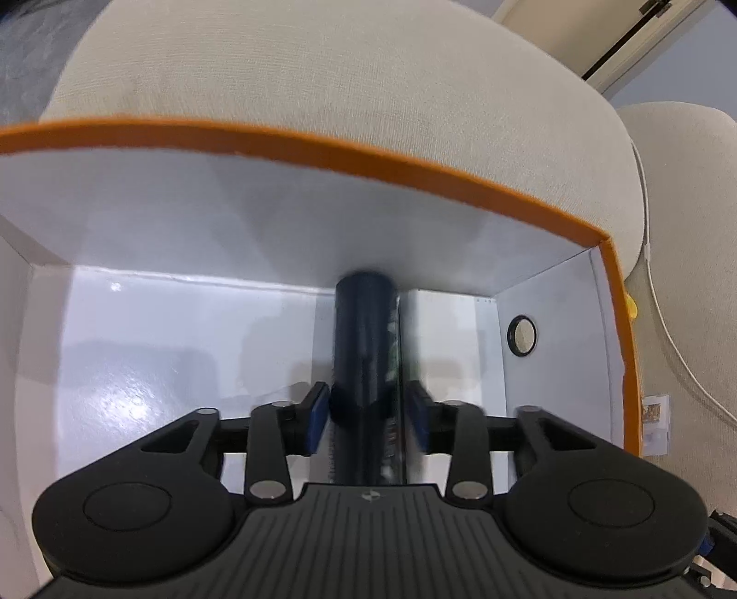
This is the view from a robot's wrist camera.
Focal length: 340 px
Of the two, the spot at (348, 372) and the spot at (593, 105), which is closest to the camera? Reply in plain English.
the spot at (348, 372)
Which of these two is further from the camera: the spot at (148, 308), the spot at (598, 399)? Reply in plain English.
Farther: the spot at (148, 308)
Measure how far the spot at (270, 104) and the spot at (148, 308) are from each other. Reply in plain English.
They're about 12.9 centimeters apart.
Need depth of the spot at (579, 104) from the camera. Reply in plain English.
25.9 centimeters, roughly.
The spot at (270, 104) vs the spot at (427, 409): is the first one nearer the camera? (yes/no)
no
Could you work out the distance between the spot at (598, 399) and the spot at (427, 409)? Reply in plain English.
Looks like 9.2 centimeters.
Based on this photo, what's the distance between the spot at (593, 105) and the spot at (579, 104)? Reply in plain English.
I get 4.2 centimeters.
